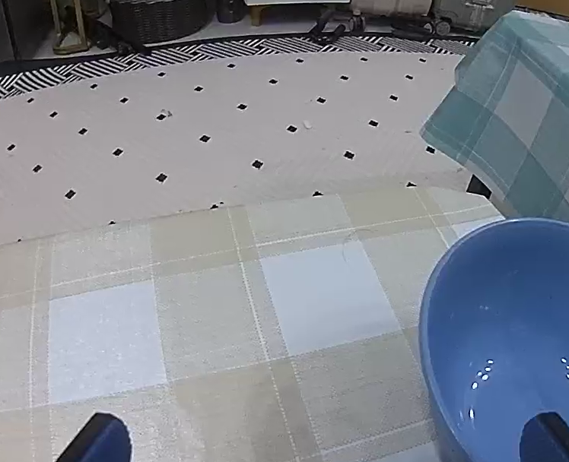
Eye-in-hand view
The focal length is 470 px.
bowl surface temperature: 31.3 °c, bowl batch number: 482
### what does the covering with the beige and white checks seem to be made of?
it looks like woven fabric.

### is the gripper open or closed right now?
it's open, with its two dark tips far apart.

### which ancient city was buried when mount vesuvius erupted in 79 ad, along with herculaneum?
that was pompeii.

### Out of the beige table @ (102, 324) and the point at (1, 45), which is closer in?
the beige table @ (102, 324)

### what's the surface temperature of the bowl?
the bowl's surface temperature is 31.3 °c.

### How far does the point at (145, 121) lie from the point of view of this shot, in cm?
105.5 cm

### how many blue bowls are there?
there's one blue bowl.

